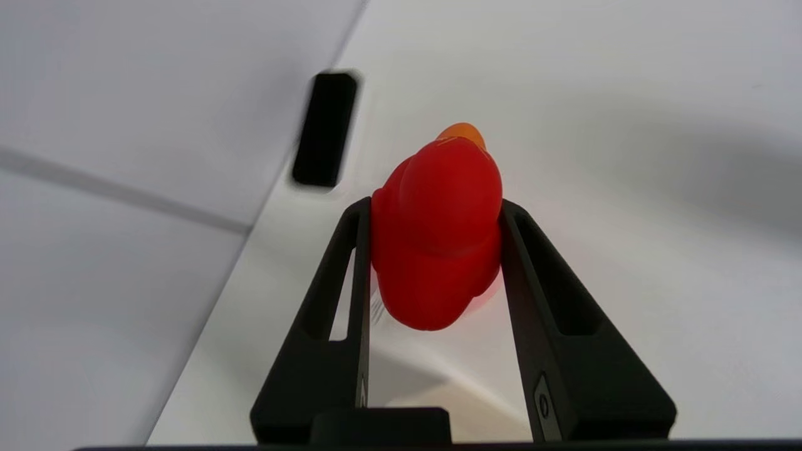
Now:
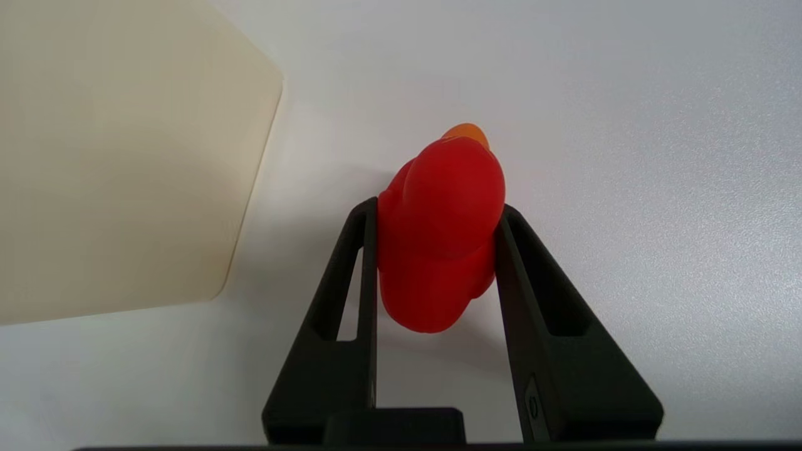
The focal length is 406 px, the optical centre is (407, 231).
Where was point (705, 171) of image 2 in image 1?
out of view
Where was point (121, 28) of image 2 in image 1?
out of view
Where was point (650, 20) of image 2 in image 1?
out of view
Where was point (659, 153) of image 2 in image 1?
out of view
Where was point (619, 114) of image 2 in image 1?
out of view
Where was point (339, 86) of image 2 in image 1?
out of view
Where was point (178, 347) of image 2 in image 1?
out of view
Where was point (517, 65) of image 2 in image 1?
out of view
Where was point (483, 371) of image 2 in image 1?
out of view
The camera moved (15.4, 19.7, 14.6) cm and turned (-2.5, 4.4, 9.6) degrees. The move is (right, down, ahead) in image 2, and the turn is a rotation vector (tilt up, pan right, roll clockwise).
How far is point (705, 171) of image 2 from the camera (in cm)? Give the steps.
In image 1: out of view, so can't triangulate
Depth: about 12.9 cm
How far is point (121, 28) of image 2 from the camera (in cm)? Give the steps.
In image 1: out of view, so can't triangulate
Depth: about 10.5 cm
